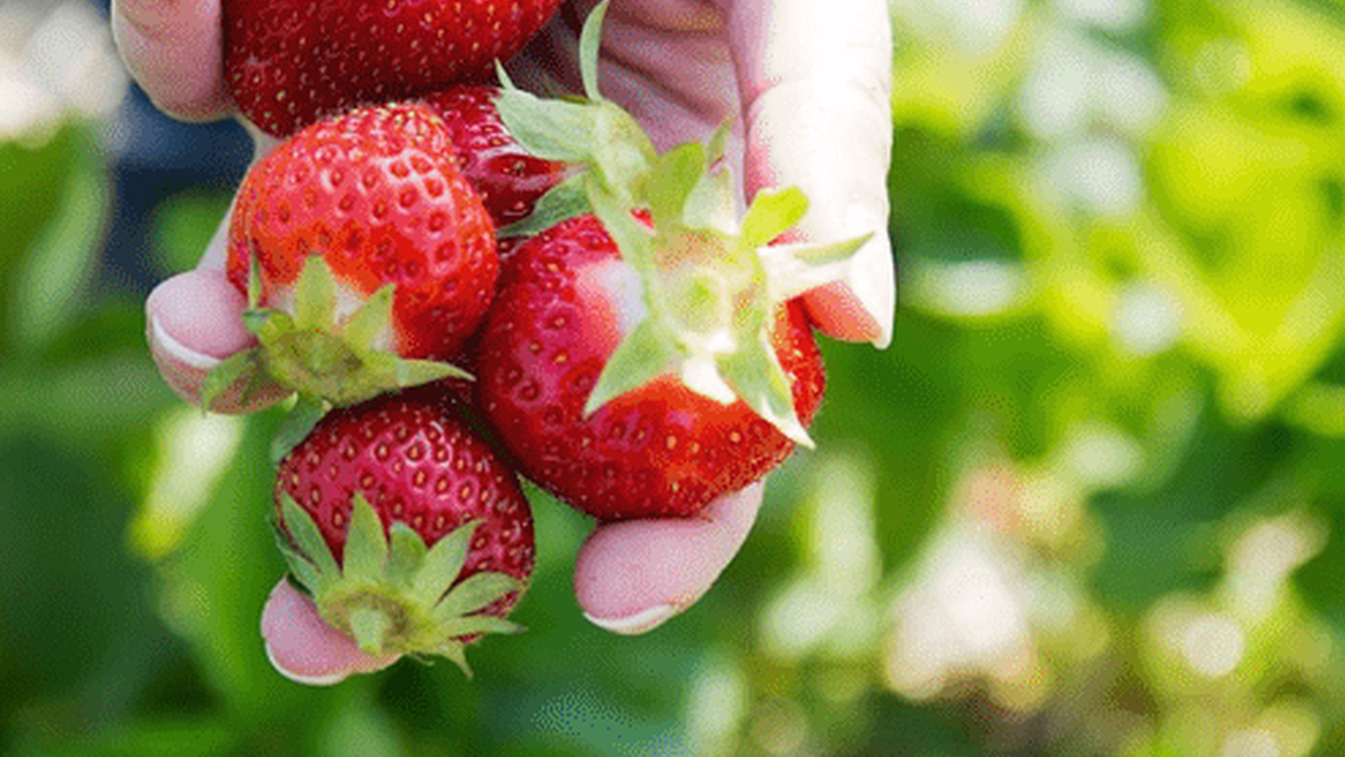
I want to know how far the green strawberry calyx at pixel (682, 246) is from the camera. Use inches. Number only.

13.7

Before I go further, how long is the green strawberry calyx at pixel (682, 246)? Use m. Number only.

0.048

